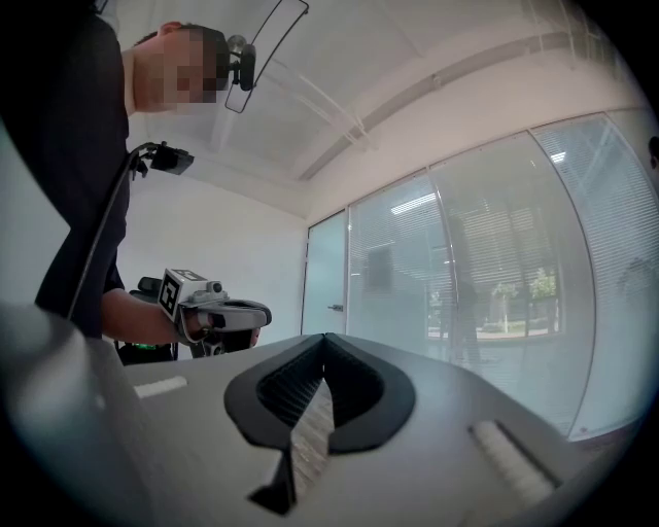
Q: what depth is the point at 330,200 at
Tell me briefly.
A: Somewhere near 2.21 meters.
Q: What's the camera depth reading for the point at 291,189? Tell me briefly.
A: Roughly 2.57 meters from the viewpoint.
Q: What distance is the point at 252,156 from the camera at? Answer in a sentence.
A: It's 2.20 meters away.
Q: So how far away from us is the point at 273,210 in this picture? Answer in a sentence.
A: The camera is 2.29 meters from the point at 273,210.
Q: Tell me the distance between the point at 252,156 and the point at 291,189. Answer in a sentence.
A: They're about 0.89 meters apart.
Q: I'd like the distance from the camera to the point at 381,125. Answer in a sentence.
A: I'd say 1.66 meters.
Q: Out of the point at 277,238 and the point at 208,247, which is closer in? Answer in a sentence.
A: The point at 208,247 is closer to the camera.
